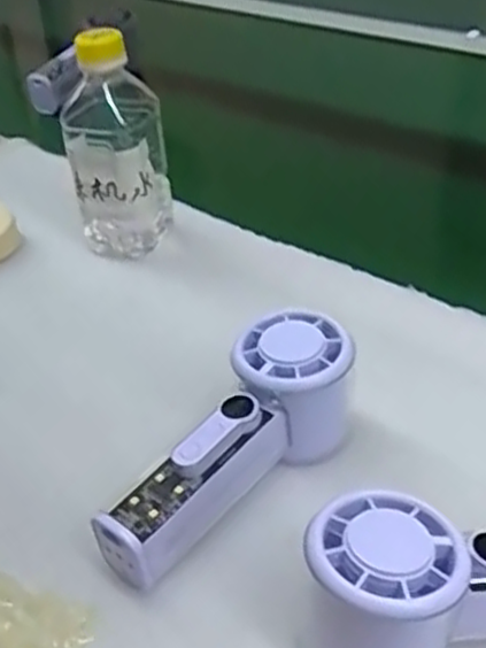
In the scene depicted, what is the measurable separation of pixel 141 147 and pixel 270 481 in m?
0.254

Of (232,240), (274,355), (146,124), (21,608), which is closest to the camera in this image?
(21,608)

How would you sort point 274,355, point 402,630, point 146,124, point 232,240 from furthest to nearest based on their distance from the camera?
point 232,240, point 146,124, point 274,355, point 402,630

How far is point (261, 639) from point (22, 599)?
106 millimetres

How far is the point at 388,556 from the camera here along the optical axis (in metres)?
0.291

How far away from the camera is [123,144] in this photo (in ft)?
1.717

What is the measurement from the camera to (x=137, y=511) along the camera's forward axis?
342 millimetres

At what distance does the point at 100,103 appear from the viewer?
557 mm

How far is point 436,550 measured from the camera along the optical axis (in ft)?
0.966

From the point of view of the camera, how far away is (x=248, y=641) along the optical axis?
1.081 ft

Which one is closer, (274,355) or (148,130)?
(274,355)

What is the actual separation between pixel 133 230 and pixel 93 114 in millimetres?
81

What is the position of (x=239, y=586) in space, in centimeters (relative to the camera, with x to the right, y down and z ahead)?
(-0.1, 11.3, 34.7)

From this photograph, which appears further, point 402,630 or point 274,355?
point 274,355

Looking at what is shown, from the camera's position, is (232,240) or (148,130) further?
(232,240)

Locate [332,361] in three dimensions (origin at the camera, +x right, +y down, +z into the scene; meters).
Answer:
(0.041, 0.017, 0.382)

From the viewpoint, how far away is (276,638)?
32.9cm

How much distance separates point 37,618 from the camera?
1.110 ft

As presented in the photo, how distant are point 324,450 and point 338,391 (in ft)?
0.103

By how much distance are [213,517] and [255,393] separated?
6.1 cm

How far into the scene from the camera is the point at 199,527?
0.361 metres

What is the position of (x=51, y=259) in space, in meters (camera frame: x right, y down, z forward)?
(-0.141, -0.048, 0.599)

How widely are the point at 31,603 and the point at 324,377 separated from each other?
165 millimetres
